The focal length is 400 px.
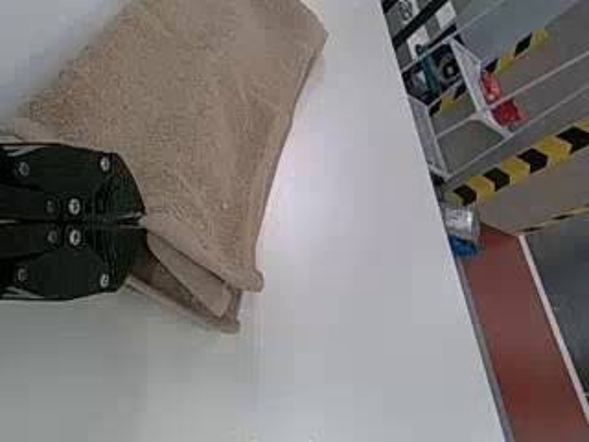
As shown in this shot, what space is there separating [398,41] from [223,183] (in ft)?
7.746

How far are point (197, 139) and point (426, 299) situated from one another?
0.269 m

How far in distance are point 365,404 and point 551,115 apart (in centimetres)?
218.5

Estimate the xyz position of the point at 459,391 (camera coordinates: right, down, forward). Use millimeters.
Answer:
(151, 156, 372)

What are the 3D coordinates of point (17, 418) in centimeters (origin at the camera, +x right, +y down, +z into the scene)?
(-12.4, 8.9, 17.3)

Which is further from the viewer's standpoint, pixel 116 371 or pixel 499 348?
pixel 499 348

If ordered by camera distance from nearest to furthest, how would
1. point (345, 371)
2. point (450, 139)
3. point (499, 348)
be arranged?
point (345, 371), point (499, 348), point (450, 139)

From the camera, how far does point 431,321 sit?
39.1 cm

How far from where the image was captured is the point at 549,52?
6.875 feet

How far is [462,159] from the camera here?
2335 millimetres

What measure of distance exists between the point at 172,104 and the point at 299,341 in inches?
7.67

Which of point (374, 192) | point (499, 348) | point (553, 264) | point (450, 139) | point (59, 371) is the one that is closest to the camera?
point (59, 371)

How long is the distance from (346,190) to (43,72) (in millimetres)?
270

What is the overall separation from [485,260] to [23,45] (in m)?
2.494

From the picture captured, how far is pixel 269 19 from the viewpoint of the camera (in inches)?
16.87

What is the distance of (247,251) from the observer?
0.906 ft

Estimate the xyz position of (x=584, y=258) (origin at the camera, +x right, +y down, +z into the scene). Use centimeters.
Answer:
(247.6, 32.3, 349.7)

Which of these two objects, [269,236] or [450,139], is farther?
[450,139]

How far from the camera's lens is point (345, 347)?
310 millimetres

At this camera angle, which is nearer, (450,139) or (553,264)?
(450,139)

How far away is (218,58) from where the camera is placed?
1.122ft

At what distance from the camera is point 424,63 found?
9.006 feet

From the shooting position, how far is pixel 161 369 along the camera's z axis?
0.220 m
